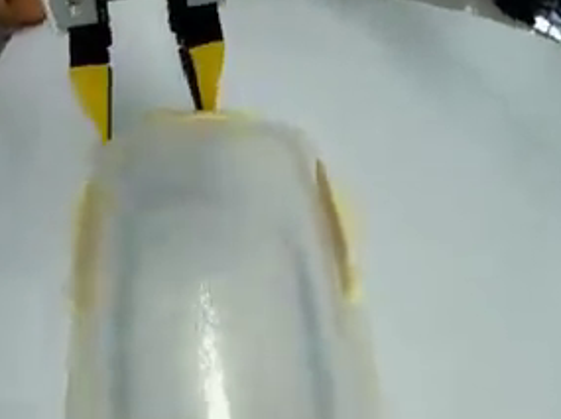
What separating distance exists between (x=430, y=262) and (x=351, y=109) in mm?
168

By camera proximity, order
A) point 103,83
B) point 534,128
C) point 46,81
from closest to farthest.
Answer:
point 103,83 < point 46,81 < point 534,128

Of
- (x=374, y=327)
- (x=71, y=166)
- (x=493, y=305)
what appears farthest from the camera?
(x=71, y=166)

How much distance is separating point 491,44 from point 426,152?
416 mm

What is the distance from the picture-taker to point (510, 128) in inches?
15.91

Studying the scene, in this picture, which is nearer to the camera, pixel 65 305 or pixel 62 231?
pixel 65 305

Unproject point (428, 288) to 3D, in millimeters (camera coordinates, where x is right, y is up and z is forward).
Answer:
(93, -45, 247)

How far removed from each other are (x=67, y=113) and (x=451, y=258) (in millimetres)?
336

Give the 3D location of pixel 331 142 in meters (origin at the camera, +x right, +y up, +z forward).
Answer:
(0.041, 0.054, 0.332)

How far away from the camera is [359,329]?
0.22 metres

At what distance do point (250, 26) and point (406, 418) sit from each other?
0.45m

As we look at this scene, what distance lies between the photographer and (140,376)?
0.527 feet

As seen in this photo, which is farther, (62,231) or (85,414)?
(62,231)

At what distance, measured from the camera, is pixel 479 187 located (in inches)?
12.69

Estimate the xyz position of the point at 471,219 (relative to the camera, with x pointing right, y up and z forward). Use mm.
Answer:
(144, 0, 295)

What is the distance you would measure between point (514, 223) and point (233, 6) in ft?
1.44

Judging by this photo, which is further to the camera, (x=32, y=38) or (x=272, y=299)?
(x=32, y=38)

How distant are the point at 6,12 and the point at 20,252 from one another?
0.48 m

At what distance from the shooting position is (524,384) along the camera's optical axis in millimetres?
209

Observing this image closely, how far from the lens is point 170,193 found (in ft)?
0.74

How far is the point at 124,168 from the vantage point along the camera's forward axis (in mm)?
230

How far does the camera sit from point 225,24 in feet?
1.58

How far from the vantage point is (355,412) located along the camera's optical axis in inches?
7.35
